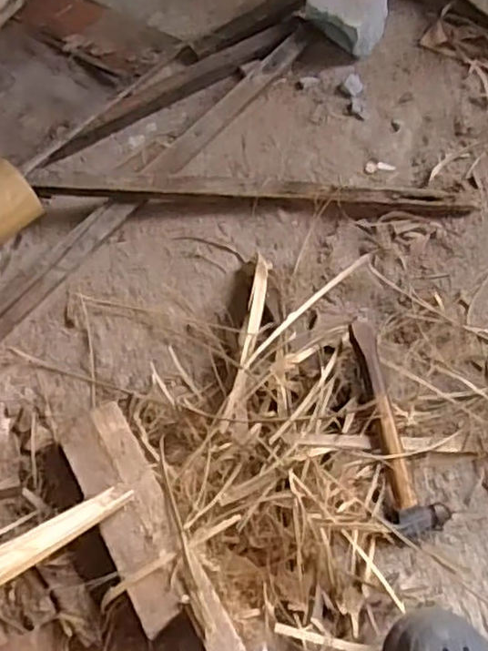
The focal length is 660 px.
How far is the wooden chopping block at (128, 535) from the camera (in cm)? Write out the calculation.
Opposite edges: (88, 411), (178, 615)
Real span ≈ 24.7 cm
Span in pixels = sqrt((178 - 88)^2 + (615 - 411)^2) = 223 px
Depth = focal length * real span / span in pixels = 660 * 24.7 / 223 = 73.1 cm
